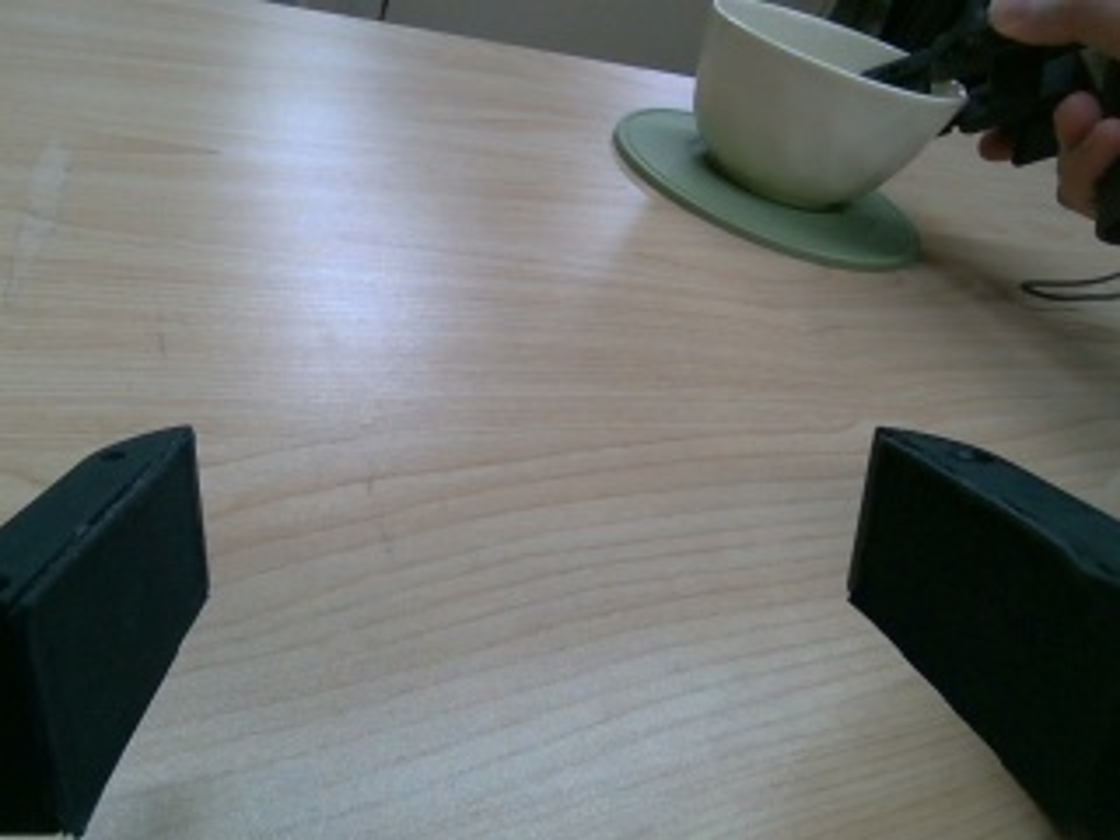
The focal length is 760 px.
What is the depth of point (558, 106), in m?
0.401
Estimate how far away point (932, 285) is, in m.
0.345
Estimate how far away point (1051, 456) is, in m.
0.257
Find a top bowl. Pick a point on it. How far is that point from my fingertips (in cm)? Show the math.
Where the fingertips would meet: at (527, 470), depth: about 11.4 cm
Top bowl: at (810, 131), depth: about 32.1 cm
Forward = object depth - fingertip depth = 32.1 - 11.4 = 20.7 cm
Right of the fingertips: about 13.8 cm
Down from the fingertips: about -13.1 cm
Straight-line distance = sqrt(forward^2 + right^2 + down^2) = sqrt(20.7^2 + 13.8^2 + (-13.1)^2) = 28.1 cm
